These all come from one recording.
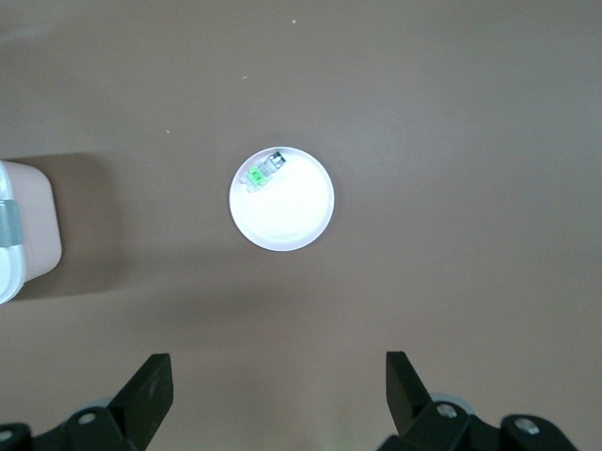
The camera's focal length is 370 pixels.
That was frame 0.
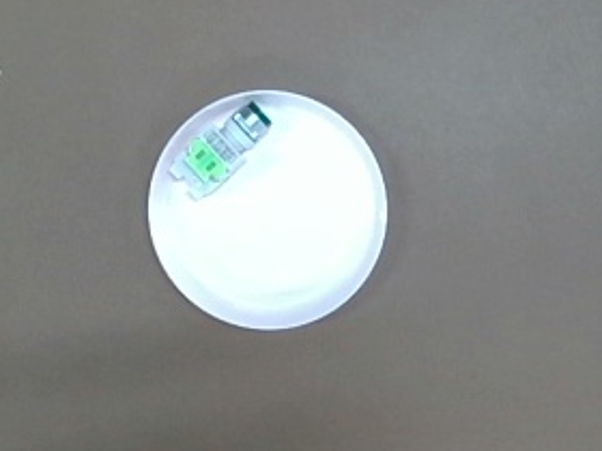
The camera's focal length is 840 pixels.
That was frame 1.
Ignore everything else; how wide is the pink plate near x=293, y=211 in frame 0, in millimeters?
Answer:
187 mm
